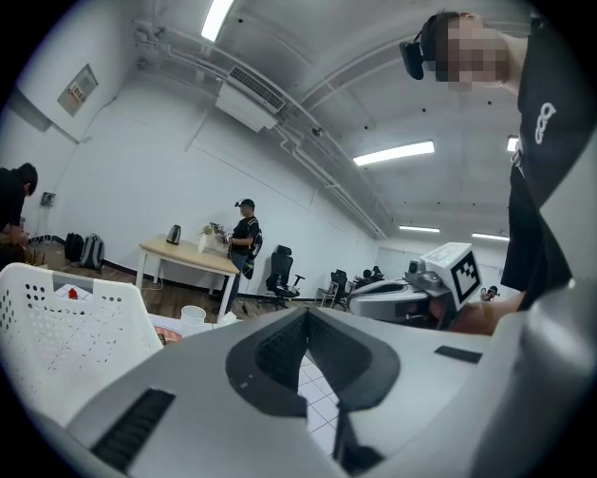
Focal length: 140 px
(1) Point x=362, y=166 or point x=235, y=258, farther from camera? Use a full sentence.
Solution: Ranking point x=362, y=166 and point x=235, y=258 by depth, the farther comes out as point x=362, y=166.
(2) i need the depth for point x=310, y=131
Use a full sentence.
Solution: The camera is separated from point x=310, y=131 by 234 centimeters.
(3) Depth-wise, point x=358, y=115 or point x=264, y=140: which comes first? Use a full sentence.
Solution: When point x=358, y=115 and point x=264, y=140 are compared by distance to the camera, the closer is point x=358, y=115.
